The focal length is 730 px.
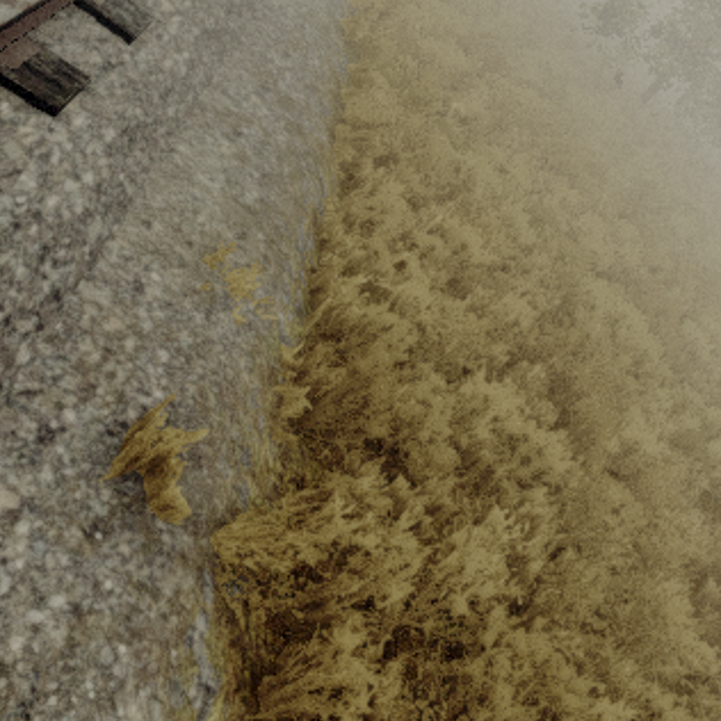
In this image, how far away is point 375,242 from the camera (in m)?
5.88

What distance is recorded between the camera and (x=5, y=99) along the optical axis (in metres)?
3.63

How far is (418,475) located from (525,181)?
6062mm

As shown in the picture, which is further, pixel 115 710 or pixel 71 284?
pixel 71 284

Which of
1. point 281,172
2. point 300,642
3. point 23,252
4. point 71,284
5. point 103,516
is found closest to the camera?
point 103,516

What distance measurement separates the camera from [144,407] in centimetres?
332

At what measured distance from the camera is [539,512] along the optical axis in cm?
526

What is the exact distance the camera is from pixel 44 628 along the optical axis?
2.58 meters

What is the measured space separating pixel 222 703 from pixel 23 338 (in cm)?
165

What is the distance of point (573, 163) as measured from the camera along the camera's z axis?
12.0 meters

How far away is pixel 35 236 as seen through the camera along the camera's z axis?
329 centimetres

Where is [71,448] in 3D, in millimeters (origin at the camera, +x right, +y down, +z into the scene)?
(-1106, 311, 2981)

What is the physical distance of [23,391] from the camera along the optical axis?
9.78 feet

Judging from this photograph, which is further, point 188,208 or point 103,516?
point 188,208

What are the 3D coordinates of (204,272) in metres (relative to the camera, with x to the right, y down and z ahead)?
(-0.86, -0.52, 4.10)

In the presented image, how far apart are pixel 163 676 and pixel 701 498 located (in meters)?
7.03

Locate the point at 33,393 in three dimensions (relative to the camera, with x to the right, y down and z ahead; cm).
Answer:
(-127, 10, 300)

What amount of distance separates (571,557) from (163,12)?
4.93m

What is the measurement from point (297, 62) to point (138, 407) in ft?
15.4

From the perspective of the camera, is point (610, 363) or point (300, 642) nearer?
point (300, 642)

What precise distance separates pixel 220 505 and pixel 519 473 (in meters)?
2.93

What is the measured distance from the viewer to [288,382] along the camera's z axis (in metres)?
4.34

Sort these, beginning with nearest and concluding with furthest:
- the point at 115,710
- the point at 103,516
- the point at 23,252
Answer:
the point at 115,710 < the point at 103,516 < the point at 23,252
